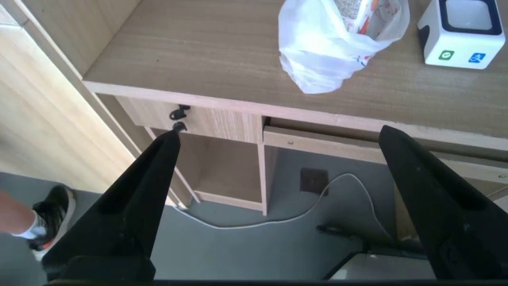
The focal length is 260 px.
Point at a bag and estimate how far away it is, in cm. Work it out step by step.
Location: (325, 52)
Endpoints: (279, 46), (387, 46)
Apparent span = 387 − 279 = 108 px
True span ≈ 15.8 cm
Distance = focal length × true span ÷ apparent span = 260 × 15.8 ÷ 108 = 38.0 cm
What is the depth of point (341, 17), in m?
0.32
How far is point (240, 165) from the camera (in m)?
1.04
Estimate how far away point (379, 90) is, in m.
0.42
